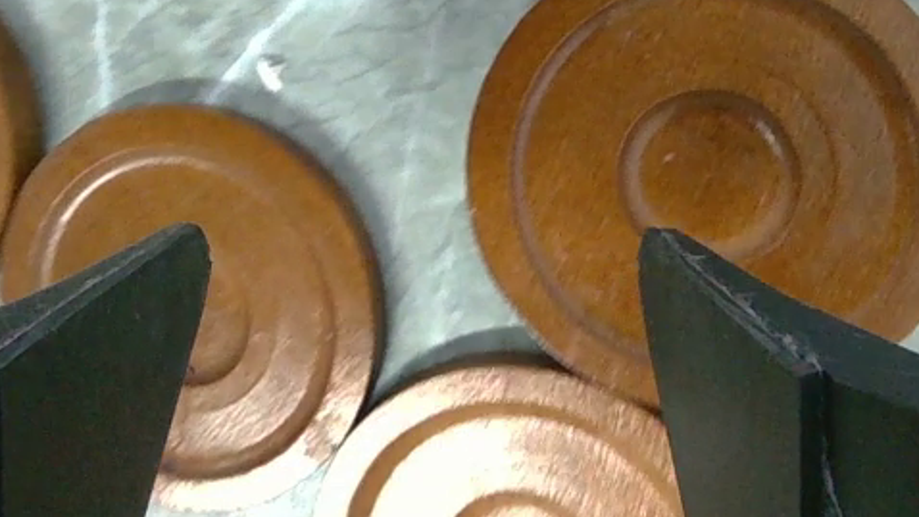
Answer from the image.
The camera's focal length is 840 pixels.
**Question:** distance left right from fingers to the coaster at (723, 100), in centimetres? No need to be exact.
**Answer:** Right 7 cm

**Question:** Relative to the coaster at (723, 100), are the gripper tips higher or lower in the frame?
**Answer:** Lower

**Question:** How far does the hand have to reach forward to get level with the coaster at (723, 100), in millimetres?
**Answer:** Approx. 47 mm

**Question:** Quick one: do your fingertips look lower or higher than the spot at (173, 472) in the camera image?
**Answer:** Higher

